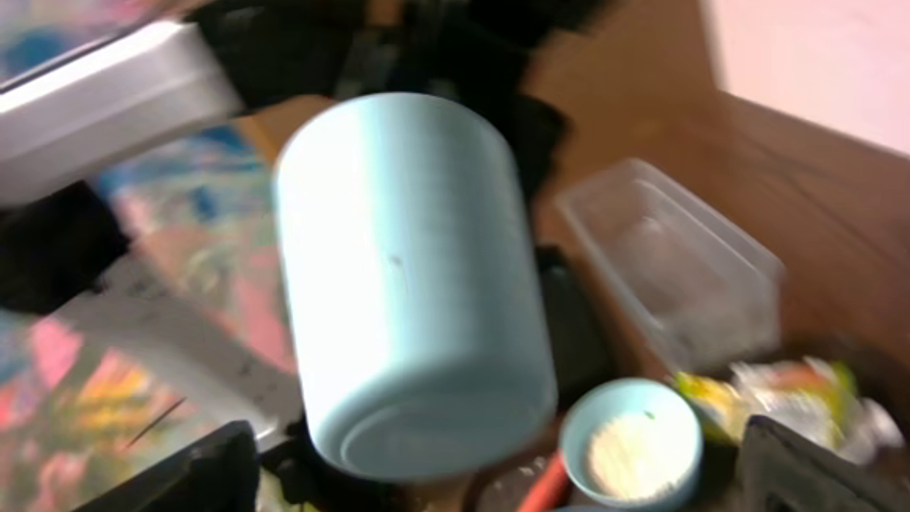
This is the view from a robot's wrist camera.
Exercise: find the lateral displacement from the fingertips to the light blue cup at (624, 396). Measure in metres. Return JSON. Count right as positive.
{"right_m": 0.118}
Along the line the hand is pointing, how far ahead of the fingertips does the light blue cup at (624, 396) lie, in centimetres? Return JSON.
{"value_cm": 32.6}
